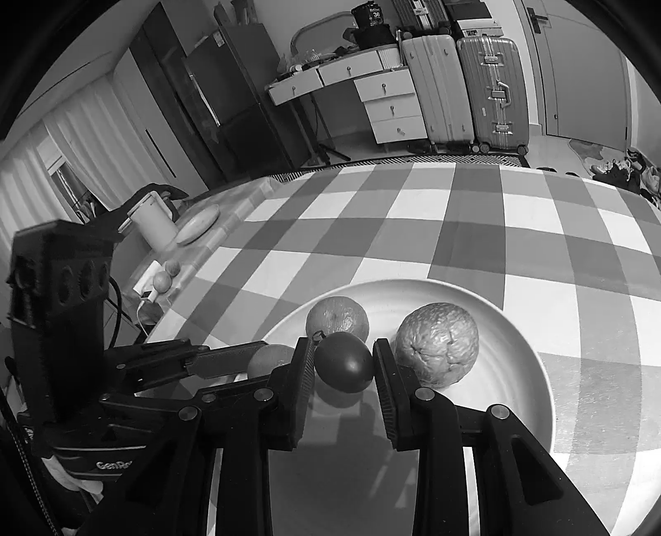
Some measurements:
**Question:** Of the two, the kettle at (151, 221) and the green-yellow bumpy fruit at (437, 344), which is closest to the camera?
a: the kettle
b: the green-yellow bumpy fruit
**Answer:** b

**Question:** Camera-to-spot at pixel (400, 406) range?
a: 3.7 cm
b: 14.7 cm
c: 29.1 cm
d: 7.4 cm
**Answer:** d

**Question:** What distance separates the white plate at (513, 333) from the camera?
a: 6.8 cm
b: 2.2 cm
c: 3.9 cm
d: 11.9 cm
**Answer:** d

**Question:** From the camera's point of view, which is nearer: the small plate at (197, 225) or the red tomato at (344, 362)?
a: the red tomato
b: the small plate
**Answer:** a

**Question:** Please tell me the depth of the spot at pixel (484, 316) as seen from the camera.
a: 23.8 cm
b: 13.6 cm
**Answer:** b

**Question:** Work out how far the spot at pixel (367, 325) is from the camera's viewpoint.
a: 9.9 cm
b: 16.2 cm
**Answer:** b

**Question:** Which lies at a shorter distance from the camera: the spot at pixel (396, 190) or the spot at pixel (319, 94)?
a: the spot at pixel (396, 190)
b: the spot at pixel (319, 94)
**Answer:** a

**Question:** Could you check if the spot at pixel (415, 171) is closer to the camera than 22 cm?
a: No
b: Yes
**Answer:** a

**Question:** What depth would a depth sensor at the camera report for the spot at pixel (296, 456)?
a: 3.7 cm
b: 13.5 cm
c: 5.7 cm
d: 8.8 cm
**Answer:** b

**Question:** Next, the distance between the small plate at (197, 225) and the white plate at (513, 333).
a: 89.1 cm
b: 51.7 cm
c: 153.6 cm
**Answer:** a

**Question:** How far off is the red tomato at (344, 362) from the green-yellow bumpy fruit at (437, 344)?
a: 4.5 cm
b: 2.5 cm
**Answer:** a

